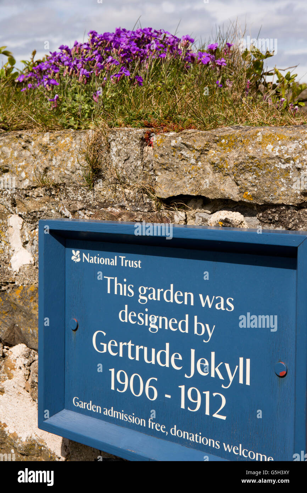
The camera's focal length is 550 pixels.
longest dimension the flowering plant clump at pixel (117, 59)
480 mm
